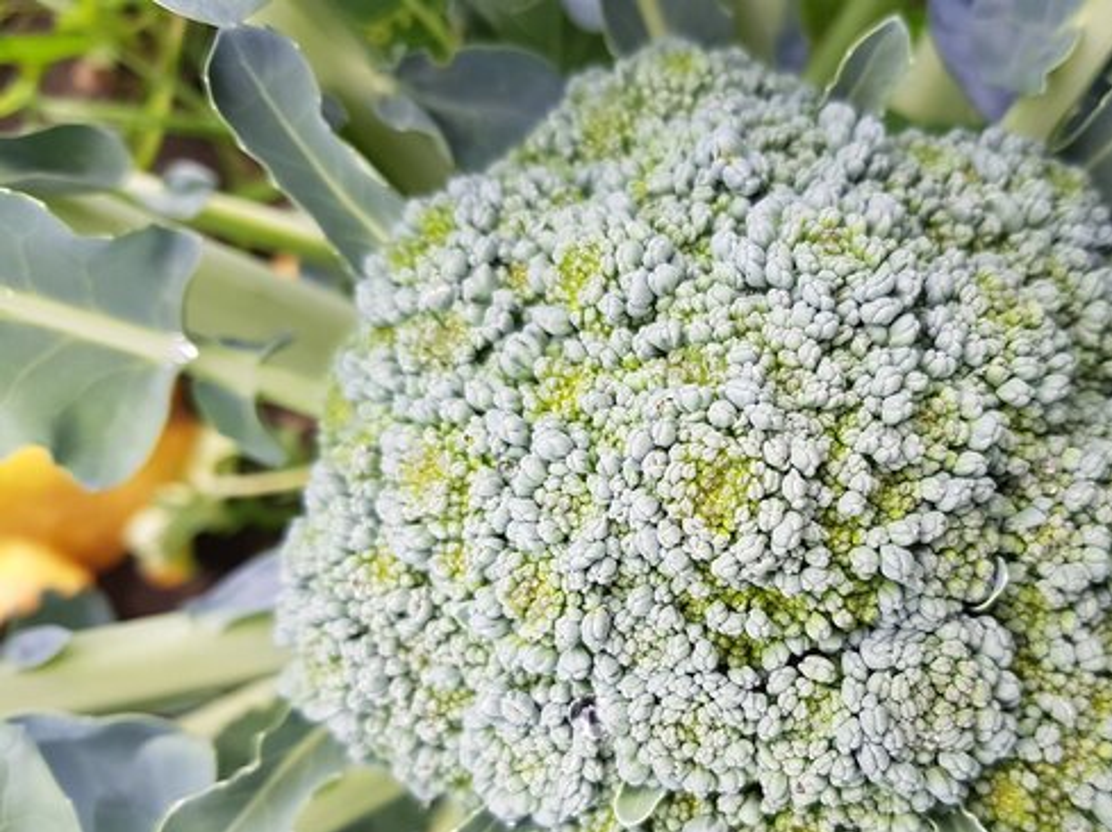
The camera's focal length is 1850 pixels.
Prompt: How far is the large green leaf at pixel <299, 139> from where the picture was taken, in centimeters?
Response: 34.0 cm

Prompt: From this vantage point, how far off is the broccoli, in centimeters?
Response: 30.3 cm

